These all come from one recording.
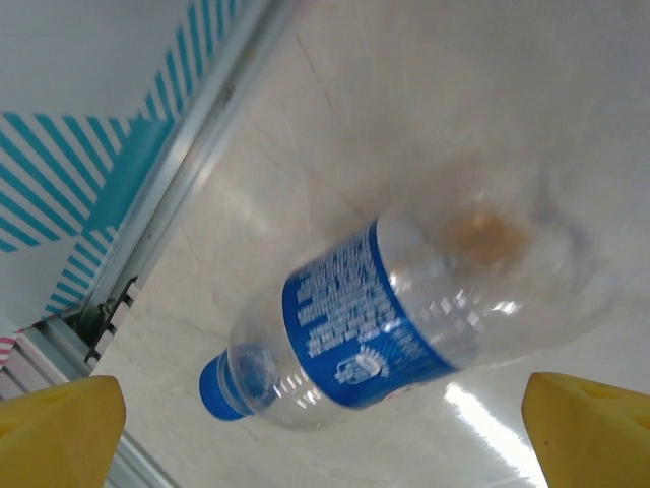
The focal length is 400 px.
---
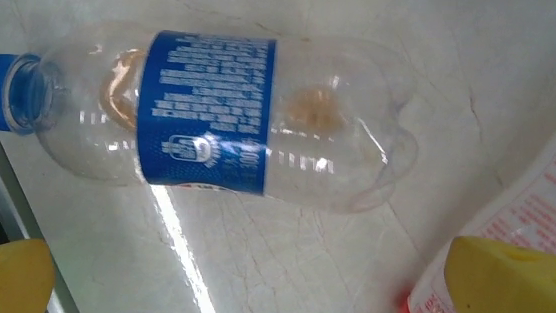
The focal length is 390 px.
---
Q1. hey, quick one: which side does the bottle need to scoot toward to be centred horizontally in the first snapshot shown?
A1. left

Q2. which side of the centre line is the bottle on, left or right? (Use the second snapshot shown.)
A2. left

